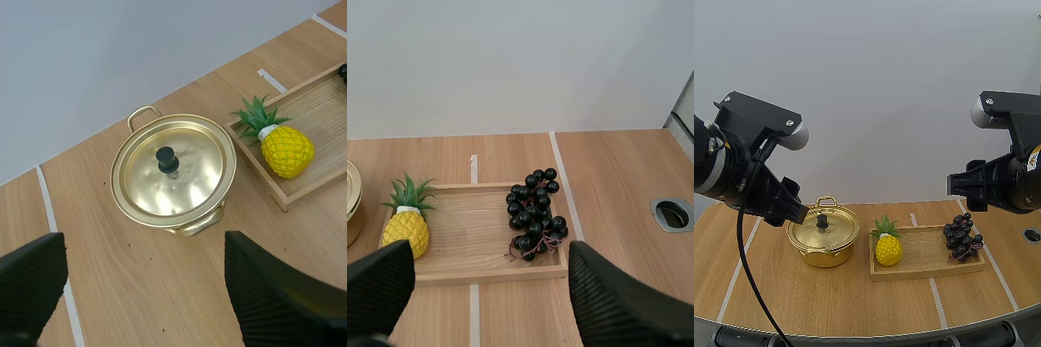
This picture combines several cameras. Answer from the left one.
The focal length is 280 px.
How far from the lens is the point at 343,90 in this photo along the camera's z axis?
17.16 inches

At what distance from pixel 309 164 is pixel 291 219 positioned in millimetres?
85

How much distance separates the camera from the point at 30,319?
0.288 ft

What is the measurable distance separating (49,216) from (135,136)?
8.08 inches

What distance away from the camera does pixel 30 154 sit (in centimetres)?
50.8

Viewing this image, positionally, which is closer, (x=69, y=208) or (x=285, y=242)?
(x=285, y=242)

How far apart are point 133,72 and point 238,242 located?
433mm

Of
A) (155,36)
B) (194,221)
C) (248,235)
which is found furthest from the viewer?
(155,36)

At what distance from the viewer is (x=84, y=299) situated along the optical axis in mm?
383

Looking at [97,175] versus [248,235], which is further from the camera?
[97,175]

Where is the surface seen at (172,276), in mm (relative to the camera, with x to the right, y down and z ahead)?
(-2, 135, 370)

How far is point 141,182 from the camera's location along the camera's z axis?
1.206 feet

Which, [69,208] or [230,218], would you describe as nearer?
[230,218]

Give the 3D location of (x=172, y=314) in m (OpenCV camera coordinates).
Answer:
(-0.001, 0.173, 0.346)

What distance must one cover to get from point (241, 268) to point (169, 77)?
47.1 centimetres

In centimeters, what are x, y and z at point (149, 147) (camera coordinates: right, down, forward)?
(-3.3, -3.6, 39.5)

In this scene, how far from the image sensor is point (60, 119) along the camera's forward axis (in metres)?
0.48

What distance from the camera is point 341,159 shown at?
382mm

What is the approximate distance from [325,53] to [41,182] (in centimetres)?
56.0

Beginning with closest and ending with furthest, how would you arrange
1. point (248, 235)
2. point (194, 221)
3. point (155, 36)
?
point (194, 221)
point (248, 235)
point (155, 36)

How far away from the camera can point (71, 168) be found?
0.51 meters

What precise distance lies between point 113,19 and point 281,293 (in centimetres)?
42.8

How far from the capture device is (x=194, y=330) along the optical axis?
331 mm
